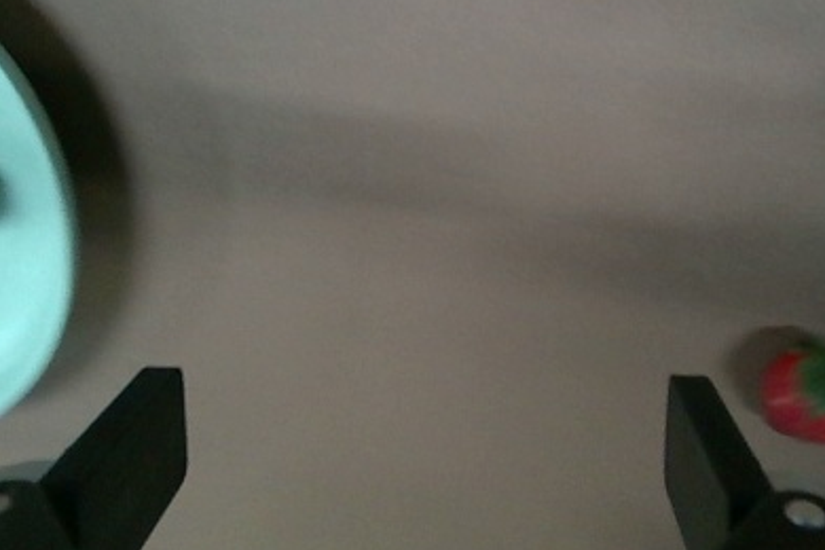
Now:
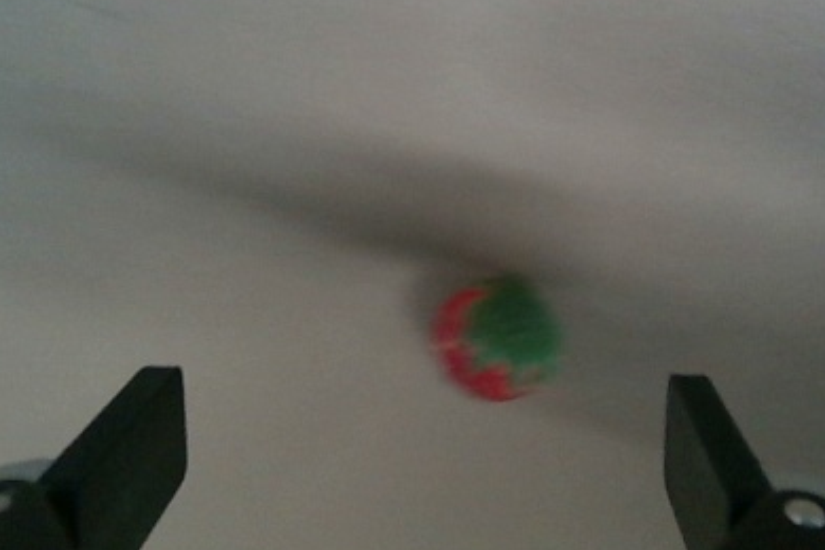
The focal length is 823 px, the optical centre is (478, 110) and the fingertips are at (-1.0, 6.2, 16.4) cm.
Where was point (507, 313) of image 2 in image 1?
out of view
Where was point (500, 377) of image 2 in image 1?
out of view
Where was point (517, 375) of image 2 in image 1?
out of view
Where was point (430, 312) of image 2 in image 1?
[756, 372]
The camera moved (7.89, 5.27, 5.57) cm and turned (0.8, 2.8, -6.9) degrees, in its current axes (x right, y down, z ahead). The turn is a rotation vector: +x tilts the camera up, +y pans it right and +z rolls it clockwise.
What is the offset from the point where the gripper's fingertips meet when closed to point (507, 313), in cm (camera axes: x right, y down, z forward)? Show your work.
Same point in image 1: out of view, so can't triangulate
Depth by eye ≈ 21.2 cm
Right of the camera = (x - centre x) * depth / focal length = (507 - 478) * 21.2 / 823 = 0.7 cm
Down from the camera = (y - centre y) * depth / focal length = (313 - 110) * 21.2 / 823 = 5.2 cm
Offset = (right, down, depth) - fingertips = (0.7, 5.2, 21.2) - (-1.0, 6.2, 16.4) = (1.7, -1.0, 4.8) cm
Is that point where the fingertips would close? no
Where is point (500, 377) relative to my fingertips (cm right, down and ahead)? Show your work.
Same point in image 1: out of view, so can't triangulate
Depth by eye ≈ 20.3 cm
Right of the camera = (x - centre x) * depth / focal length = (500 - 478) * 20.3 / 823 = 0.5 cm
Down from the camera = (y - centre y) * depth / focal length = (377 - 110) * 20.3 / 823 = 6.6 cm
Offset = (right, down, depth) - fingertips = (0.5, 6.6, 20.3) - (-1.0, 6.2, 16.4) = (1.5, 0.4, 3.9) cm
Is that point where the fingertips would close? no
